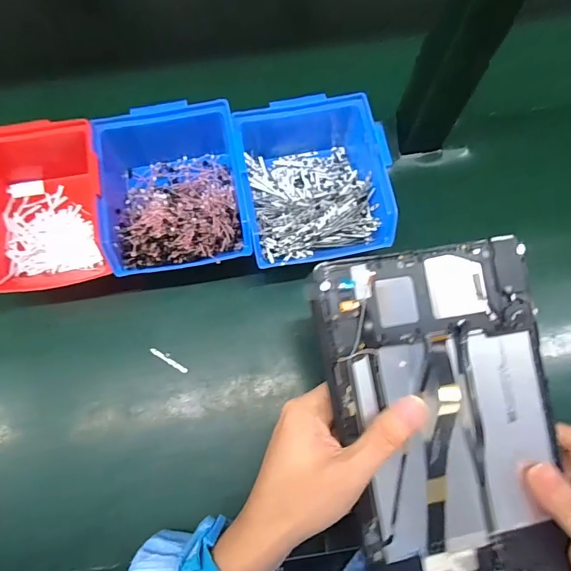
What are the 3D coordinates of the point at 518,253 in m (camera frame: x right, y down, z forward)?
(0.162, -0.019, 0.298)

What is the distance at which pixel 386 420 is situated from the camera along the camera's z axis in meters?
0.234

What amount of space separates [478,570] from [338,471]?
0.413ft

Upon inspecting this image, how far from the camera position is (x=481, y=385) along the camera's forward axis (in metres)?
0.276

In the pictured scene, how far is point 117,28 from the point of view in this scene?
0.866 meters

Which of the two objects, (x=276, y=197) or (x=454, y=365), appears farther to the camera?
(x=276, y=197)

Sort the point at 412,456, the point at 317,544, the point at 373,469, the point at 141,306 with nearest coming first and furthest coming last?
1. the point at 373,469
2. the point at 412,456
3. the point at 317,544
4. the point at 141,306

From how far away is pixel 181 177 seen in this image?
1.367 ft

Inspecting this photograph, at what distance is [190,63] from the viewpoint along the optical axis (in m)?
1.036

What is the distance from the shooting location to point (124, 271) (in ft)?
1.147

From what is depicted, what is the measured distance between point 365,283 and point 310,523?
0.155 metres

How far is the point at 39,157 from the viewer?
0.408 metres

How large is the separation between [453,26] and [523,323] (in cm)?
21.5

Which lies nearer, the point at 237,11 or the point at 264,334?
the point at 264,334

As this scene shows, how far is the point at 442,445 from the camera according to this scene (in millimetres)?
258

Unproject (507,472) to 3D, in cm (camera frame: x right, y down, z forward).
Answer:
(15.3, 13.1, 27.1)

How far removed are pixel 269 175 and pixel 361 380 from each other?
24.0 cm

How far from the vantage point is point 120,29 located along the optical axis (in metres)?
0.873

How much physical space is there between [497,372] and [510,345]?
21mm

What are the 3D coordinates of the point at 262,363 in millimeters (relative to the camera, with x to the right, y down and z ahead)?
(-22, 74, 361)

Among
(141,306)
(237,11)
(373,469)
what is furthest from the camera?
(237,11)

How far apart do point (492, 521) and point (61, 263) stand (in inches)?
16.04

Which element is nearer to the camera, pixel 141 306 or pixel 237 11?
pixel 141 306
